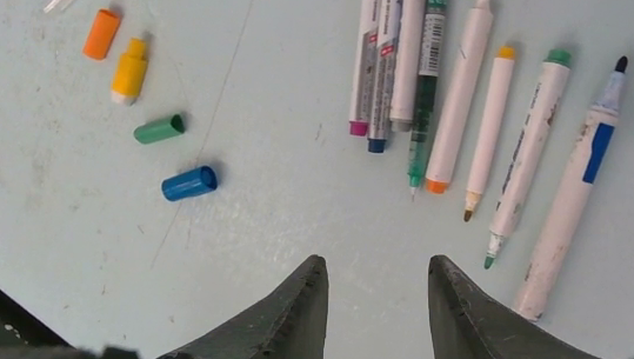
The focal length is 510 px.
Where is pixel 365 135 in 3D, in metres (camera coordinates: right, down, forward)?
(0.027, -0.024, 0.280)

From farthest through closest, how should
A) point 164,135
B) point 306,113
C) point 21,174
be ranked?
point 21,174 > point 164,135 > point 306,113

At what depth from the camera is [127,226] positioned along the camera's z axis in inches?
14.00

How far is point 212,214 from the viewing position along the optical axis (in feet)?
1.071

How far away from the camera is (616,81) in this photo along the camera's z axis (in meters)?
0.217

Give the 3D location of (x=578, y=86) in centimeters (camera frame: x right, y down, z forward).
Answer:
(12.5, -4.5, 23.2)

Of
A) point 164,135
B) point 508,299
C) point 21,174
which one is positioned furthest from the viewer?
point 21,174

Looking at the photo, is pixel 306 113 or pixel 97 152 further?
pixel 97 152

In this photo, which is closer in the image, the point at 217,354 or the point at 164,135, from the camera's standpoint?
the point at 217,354

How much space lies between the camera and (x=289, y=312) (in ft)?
0.325

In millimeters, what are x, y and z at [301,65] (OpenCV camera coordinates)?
(-7, -64, 292)

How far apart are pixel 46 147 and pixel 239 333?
0.341 m

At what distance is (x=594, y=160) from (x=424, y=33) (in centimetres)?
10.4

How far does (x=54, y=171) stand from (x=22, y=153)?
1.23 inches

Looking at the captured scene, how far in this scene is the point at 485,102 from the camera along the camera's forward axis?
0.820 ft

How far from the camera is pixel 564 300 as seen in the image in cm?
24.2

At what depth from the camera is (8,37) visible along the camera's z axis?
383mm

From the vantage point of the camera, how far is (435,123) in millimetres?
260

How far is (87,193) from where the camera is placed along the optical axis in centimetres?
36.7

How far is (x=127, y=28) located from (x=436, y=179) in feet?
0.722

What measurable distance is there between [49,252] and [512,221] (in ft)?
1.067

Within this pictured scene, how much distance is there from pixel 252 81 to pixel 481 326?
24.4 centimetres

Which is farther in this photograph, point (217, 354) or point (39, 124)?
point (39, 124)
